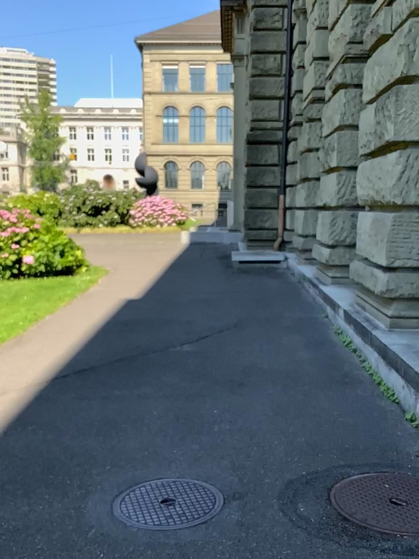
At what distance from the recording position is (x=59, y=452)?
3.73 m

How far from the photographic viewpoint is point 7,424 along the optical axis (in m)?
4.17

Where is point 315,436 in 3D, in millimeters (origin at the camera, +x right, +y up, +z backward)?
(647, -957, -3909)

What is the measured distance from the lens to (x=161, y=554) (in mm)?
2657

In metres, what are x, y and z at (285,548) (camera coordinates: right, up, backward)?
(0.32, -1.13, -2.67)

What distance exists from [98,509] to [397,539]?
1.37 m

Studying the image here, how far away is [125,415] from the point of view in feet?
14.1

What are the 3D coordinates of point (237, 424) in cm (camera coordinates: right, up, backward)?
(18, -93, -412)

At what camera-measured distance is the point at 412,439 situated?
3.84 meters

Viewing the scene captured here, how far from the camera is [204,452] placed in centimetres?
372

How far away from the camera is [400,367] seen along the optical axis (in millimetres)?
4434

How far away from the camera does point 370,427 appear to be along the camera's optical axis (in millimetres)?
4046

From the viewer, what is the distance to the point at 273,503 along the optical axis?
10.1ft
